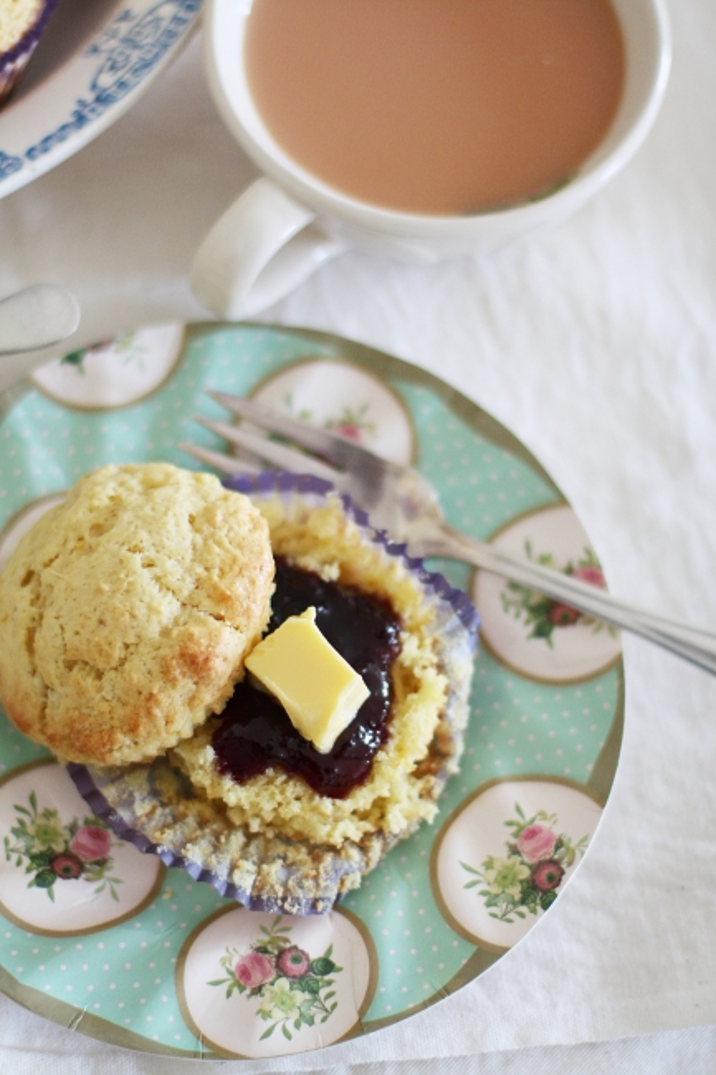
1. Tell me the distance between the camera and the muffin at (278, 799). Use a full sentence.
Measured from the camera, the muffin at (278, 799) is 31.3 centimeters away.
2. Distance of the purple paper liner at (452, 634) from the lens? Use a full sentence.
The distance between the lens and the purple paper liner at (452, 634) is 33.7 centimeters.
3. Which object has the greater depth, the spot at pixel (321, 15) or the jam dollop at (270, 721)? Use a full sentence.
Of the spot at pixel (321, 15) and the jam dollop at (270, 721), the more distant from the viewpoint is the spot at pixel (321, 15).
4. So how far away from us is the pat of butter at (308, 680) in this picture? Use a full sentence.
In camera coordinates, the pat of butter at (308, 680) has a depth of 30.3 centimeters.
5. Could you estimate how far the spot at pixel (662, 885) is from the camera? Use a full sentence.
The spot at pixel (662, 885) is at a depth of 33.7 centimeters.
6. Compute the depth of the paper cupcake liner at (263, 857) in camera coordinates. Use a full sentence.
Along the camera's viewing axis, the paper cupcake liner at (263, 857) is 31.6 centimeters out.
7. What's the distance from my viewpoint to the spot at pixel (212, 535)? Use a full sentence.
The estimated depth of the spot at pixel (212, 535) from the camera is 31.4 centimeters.
